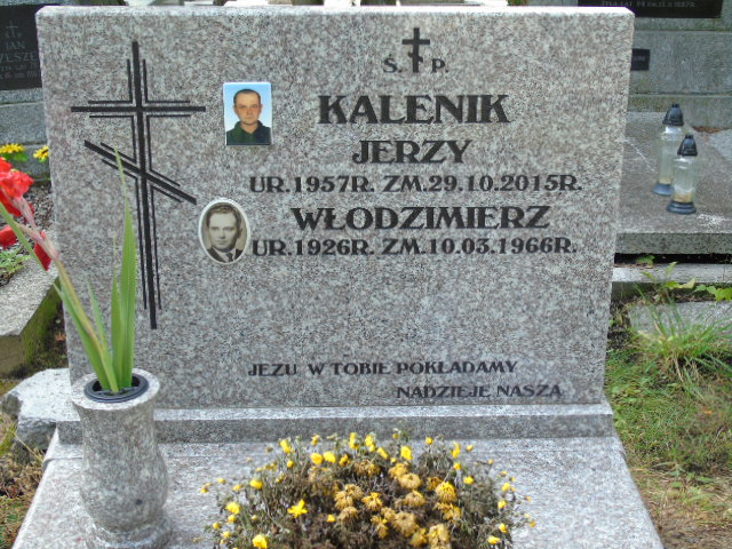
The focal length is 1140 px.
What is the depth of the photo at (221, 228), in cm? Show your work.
Endpoints: (224, 200), (224, 263)
Real span ≈ 11.1 cm
Span in pixels = 263 − 200 = 63 px
Depth = focal length × real span / span in pixels = 1140 × 11.1 / 63 = 200.9 cm
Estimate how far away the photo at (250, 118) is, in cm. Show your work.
Endpoints: (247, 83), (247, 145)
Real span ≈ 10.9 cm
Span in pixels = 145 − 83 = 62 px
Depth = focal length × real span / span in pixels = 1140 × 10.9 / 62 = 200.4 cm
